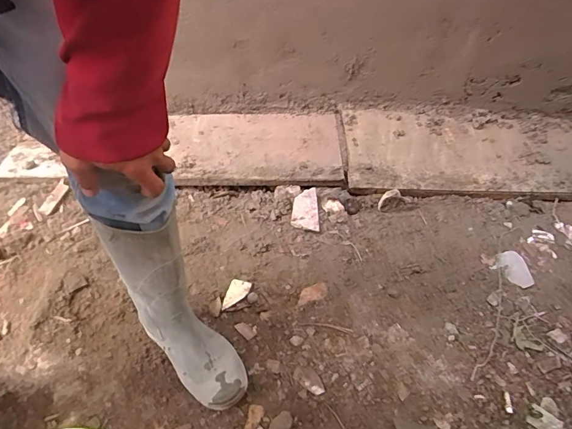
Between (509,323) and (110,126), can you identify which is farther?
(509,323)

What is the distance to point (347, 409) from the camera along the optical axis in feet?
2.450

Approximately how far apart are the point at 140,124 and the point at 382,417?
634 millimetres

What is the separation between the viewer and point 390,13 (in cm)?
112.9

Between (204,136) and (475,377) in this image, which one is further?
(204,136)

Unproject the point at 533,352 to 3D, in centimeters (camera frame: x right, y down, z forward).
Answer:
(51.9, 29.0, 84.0)

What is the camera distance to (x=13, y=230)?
99.7cm

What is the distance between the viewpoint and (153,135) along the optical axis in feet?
1.552

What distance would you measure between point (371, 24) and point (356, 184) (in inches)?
18.22

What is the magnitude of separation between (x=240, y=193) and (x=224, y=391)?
558mm

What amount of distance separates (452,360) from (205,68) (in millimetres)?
982

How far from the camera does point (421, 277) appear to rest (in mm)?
976

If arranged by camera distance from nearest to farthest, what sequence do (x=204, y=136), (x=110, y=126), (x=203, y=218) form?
(x=110, y=126), (x=203, y=218), (x=204, y=136)

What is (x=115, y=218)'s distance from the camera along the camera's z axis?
0.553 m

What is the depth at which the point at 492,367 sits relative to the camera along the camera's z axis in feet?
2.676

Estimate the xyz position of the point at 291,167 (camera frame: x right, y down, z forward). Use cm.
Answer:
(1.6, -12.8, 113.1)

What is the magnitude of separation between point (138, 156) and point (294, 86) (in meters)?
0.874

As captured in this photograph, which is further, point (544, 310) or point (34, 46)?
point (544, 310)

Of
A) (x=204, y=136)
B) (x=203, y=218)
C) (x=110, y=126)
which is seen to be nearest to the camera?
(x=110, y=126)

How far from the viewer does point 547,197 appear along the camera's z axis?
1187 millimetres

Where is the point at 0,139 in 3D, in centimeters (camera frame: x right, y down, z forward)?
(-79.9, -21.1, 119.7)

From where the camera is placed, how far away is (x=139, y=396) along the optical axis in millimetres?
756

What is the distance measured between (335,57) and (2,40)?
3.083 ft
